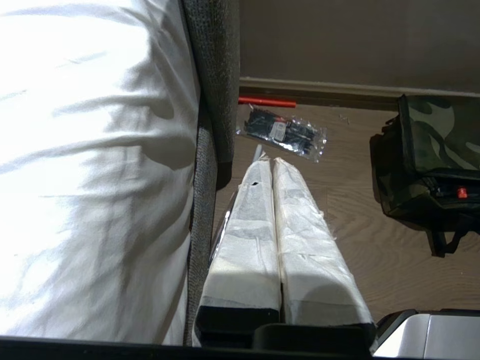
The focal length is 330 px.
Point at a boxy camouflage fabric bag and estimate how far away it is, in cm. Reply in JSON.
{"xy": [475, 130], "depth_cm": 64.7}
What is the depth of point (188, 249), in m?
0.397
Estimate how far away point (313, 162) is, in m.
0.817
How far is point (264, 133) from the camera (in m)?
0.844
